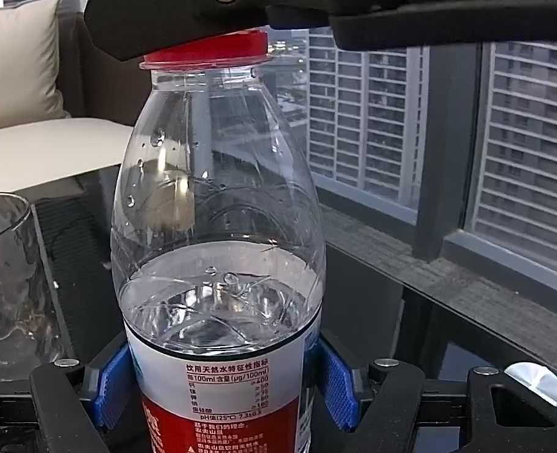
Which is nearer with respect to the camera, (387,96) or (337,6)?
(337,6)

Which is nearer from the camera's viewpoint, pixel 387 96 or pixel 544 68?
pixel 544 68

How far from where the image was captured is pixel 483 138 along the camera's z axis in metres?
1.090

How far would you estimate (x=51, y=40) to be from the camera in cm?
107.4

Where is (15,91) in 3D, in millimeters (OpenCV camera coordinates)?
(-683, -363, 1037)

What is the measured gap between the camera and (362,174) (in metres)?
1.393

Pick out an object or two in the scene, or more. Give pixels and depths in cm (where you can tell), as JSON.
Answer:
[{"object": "cap", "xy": [205, 49], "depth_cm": 10.0}, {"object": "bottle", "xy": [218, 270], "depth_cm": 10.9}, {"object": "dark glass table", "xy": [447, 327]}]

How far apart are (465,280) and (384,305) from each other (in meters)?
0.946

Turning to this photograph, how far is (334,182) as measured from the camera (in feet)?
4.882

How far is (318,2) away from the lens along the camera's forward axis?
69 mm

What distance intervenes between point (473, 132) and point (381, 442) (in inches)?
46.14

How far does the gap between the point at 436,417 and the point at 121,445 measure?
14.8 centimetres

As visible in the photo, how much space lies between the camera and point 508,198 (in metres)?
1.089

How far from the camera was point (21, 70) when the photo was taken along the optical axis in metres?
1.030

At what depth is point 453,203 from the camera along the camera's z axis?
1177 mm

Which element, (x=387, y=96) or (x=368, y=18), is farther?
(x=387, y=96)

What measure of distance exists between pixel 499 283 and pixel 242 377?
3.824 feet

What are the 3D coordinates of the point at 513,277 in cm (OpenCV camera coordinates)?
(60.7, 12.5, 107.3)
